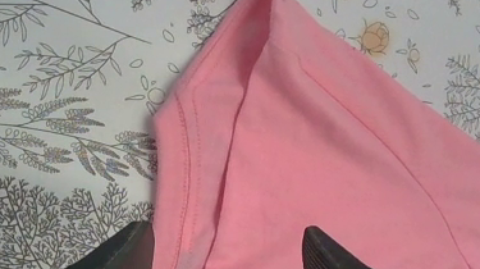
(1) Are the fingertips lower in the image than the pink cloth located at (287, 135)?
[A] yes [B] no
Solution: [A] yes
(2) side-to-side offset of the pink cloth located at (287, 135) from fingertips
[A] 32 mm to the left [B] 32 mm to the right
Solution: [B] 32 mm to the right
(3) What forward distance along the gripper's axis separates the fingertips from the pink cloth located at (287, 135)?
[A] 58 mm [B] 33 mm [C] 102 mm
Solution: [C] 102 mm
